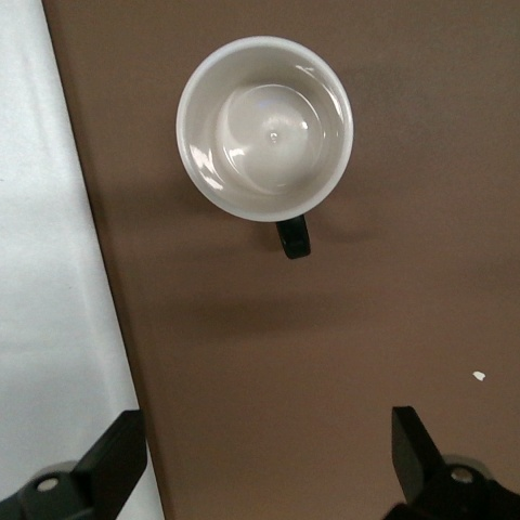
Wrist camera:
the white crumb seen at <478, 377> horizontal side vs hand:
right
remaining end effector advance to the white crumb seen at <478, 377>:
18.5 cm
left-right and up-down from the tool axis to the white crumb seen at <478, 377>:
right by 16.7 cm, then down by 6.1 cm
